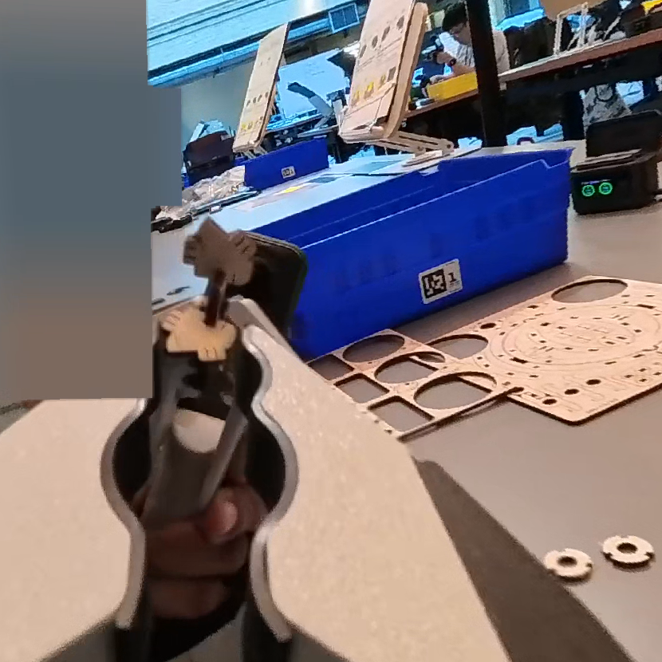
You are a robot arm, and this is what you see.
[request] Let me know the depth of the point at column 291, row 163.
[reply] 221.6 cm
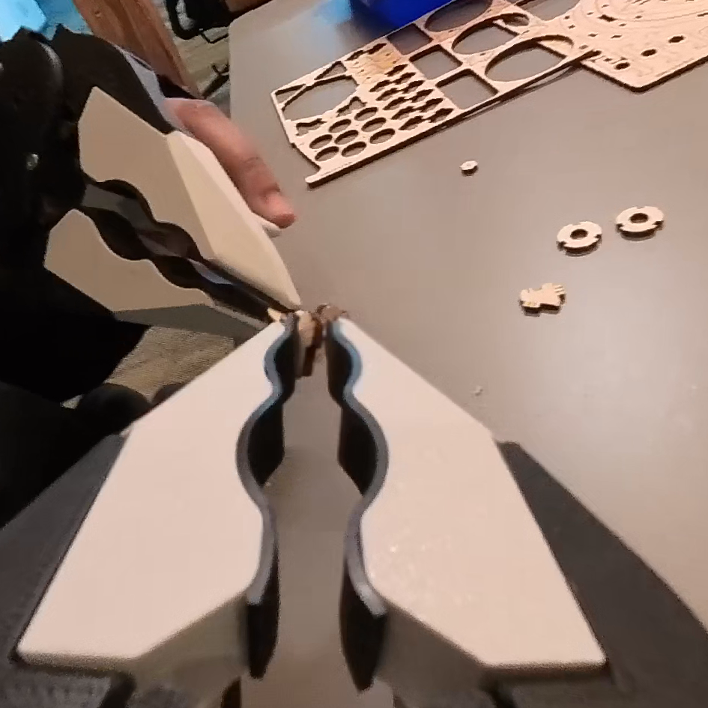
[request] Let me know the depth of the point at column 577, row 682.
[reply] 6.3 cm
